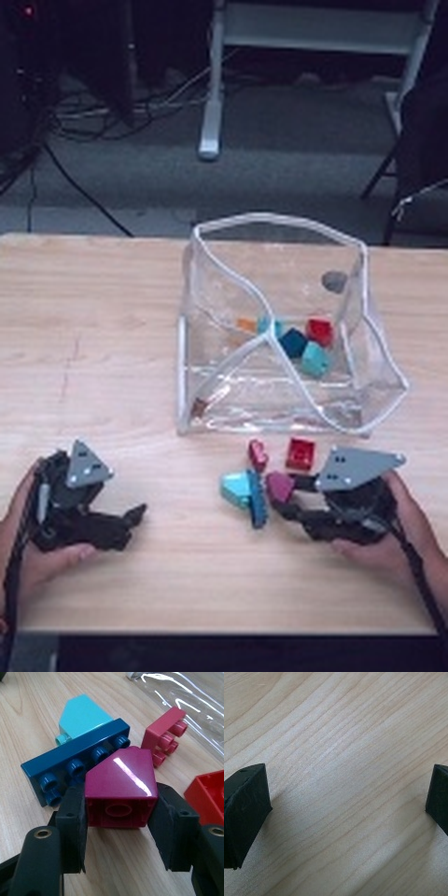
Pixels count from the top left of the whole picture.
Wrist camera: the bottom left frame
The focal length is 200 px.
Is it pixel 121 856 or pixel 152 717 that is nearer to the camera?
pixel 121 856

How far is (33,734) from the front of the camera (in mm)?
150

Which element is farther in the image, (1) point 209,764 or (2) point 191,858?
(1) point 209,764

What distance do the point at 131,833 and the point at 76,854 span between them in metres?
0.052

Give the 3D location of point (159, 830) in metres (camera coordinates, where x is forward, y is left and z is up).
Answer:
(0.082, -0.019, -0.018)

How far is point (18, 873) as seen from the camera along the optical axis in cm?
4.7

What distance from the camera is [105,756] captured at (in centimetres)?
11.1

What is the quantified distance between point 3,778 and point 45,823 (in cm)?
4.3

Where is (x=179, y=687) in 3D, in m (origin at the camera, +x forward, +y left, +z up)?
(0.201, -0.066, 0.094)

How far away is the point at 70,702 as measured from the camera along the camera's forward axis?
0.412ft

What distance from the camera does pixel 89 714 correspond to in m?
0.121

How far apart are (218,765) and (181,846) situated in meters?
0.100

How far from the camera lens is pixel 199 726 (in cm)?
17.1

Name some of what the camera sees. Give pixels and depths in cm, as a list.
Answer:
- pink brick (164, 732): 11.8 cm
- turquoise sloped brick (84, 716): 12.0 cm
- long dark-blue brick (76, 764): 10.4 cm
- glossy magenta sloped brick (120, 788): 7.9 cm

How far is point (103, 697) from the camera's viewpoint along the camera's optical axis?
183mm

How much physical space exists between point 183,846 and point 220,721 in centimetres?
14.5

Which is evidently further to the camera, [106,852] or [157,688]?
[157,688]

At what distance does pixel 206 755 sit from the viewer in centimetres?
15.3
